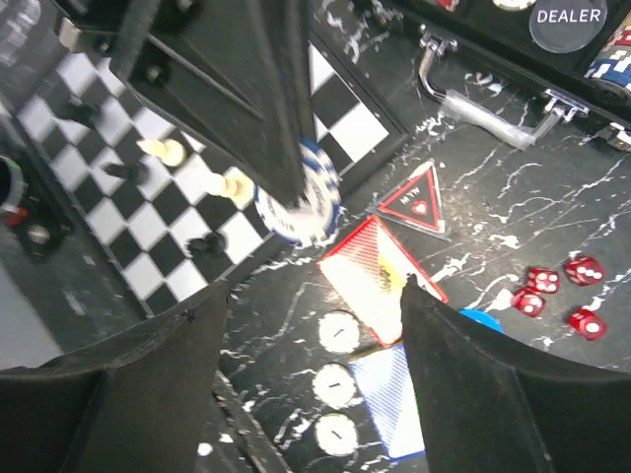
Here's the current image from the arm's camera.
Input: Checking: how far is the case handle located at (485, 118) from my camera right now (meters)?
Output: The case handle located at (485, 118) sits 0.304 m from the camera.
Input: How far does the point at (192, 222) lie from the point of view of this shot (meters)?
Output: The point at (192, 222) appears at a camera distance of 0.368 m.
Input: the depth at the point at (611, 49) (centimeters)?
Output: The point at (611, 49) is at a depth of 25.6 cm.
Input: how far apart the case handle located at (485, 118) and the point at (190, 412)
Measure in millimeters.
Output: In the real scene, the case handle located at (485, 118) and the point at (190, 412) are separated by 298 mm, point to point.
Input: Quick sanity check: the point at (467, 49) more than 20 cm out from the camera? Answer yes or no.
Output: Yes.
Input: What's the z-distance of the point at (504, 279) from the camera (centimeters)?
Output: From where the picture was taken, the point at (504, 279) is about 31.3 cm away.
